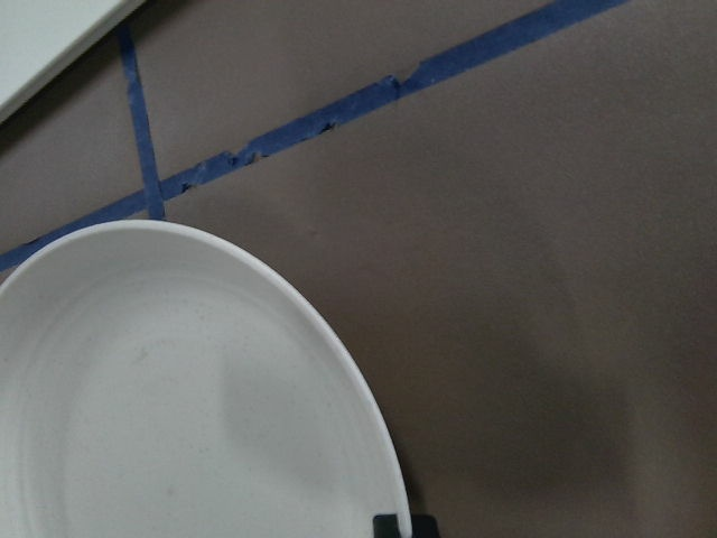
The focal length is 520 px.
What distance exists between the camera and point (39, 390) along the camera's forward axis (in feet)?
0.768

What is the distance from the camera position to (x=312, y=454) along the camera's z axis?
0.620ft

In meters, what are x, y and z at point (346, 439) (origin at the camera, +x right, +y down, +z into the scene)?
(-0.005, 0.060, 0.179)

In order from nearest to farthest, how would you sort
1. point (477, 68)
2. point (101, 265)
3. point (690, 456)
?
point (690, 456), point (477, 68), point (101, 265)

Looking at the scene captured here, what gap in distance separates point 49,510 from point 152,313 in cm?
11.1

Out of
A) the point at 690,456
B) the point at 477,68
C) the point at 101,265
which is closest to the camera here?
the point at 690,456

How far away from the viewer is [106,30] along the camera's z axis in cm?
25.5

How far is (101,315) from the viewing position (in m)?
0.220

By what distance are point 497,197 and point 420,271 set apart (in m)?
0.037

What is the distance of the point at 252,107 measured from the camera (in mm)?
221

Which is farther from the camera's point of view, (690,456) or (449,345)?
(449,345)

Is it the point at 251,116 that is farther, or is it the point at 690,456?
the point at 251,116

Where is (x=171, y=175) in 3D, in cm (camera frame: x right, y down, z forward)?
(-8.8, -4.3, 24.2)

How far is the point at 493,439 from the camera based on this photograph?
0.575 ft

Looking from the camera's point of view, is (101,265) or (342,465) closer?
(342,465)

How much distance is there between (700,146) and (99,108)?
0.862ft

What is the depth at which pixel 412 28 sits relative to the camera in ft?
0.622

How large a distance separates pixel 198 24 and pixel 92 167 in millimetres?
93

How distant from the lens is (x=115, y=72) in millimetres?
259

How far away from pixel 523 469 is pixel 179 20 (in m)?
0.238

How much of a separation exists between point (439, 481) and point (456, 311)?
6.1 centimetres

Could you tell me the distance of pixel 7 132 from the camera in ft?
0.982

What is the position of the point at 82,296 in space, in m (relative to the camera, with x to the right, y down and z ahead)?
(-0.116, 0.012, 0.216)
